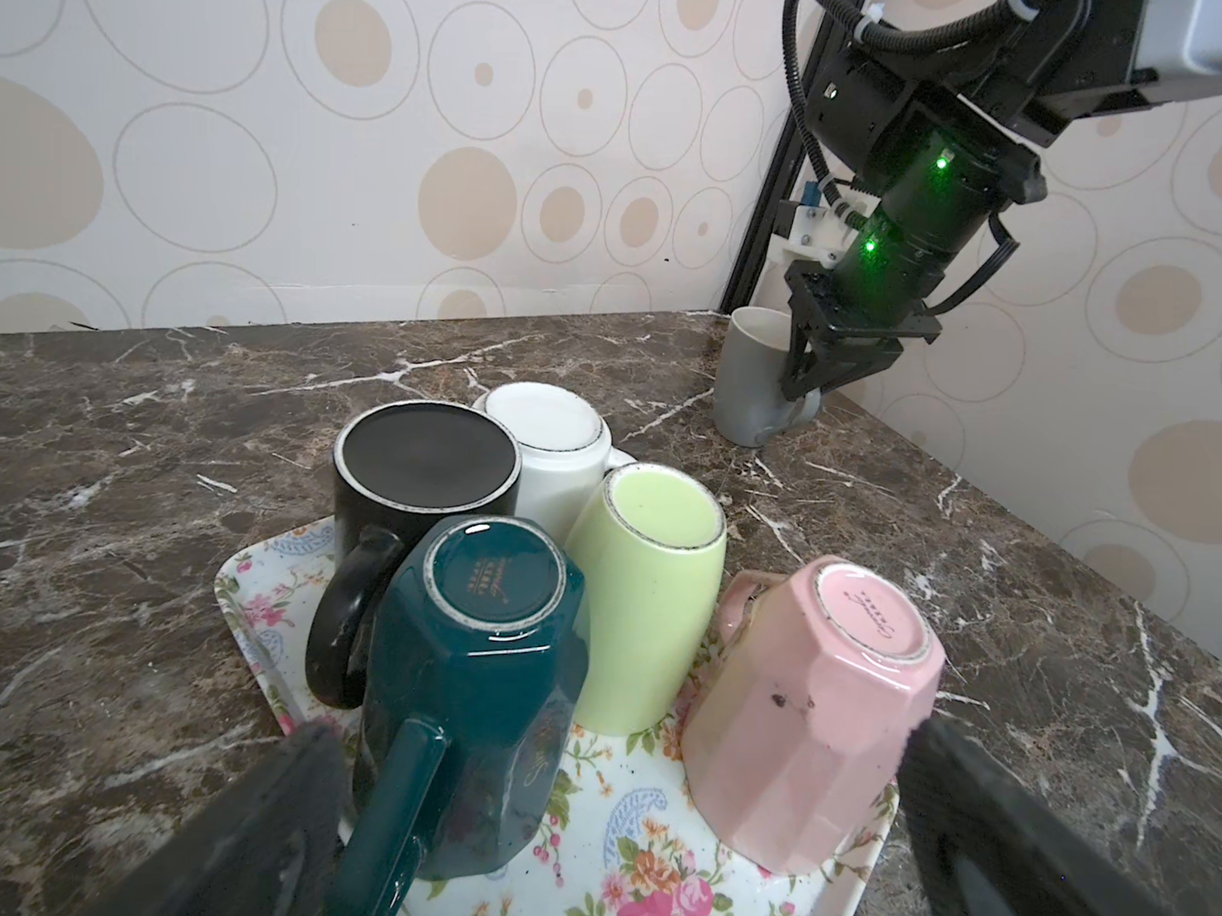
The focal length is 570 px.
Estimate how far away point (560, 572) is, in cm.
19.5
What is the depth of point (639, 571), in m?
0.235
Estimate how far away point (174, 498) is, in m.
0.323
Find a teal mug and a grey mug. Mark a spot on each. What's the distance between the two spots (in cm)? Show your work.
Teal mug: at (472, 672), depth ≈ 16.9 cm
Grey mug: at (751, 373), depth ≈ 48.9 cm
Offset across the image ≈ 19.2 cm
Depth offset = 48.9 − 16.9 = 32.0 cm
Distance = √(offset across the image² + depth offset²) = √(19.2² + 32.0²) = 37.3 cm
